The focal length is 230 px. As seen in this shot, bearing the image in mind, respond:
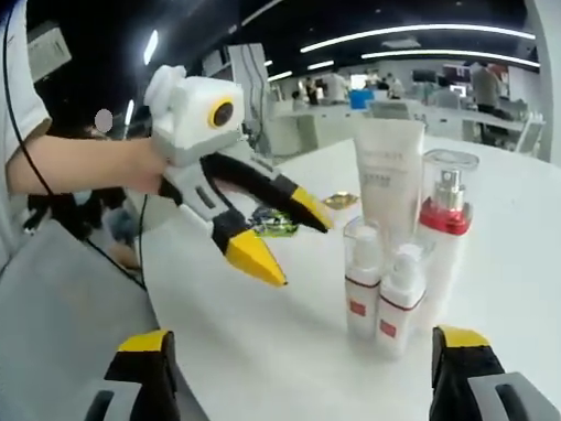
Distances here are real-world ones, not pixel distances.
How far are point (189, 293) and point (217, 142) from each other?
0.744 feet

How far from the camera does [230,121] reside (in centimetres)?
19.3

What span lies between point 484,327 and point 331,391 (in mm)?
171

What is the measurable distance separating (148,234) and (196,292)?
338 millimetres

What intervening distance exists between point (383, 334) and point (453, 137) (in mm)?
2361

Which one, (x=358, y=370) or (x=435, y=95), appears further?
(x=435, y=95)

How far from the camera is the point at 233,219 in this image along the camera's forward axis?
0.174 metres

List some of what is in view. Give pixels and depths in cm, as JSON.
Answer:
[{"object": "white tube", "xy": [386, 179], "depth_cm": 16.2}, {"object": "red-collared pump bottle", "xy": [445, 239], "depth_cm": 12.7}]

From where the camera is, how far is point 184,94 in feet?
0.499

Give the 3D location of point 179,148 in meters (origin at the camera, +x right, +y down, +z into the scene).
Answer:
(-0.080, -0.050, 0.168)

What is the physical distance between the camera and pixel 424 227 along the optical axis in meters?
0.140

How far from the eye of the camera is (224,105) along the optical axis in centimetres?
17.1

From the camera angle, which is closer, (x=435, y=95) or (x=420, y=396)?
(x=420, y=396)

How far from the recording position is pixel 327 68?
4332 mm

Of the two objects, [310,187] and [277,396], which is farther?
[310,187]

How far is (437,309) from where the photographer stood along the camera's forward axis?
15.4cm

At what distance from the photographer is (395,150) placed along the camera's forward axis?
0.148m

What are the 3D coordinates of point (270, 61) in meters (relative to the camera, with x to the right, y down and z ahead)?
(-0.294, -3.261, 4.349)
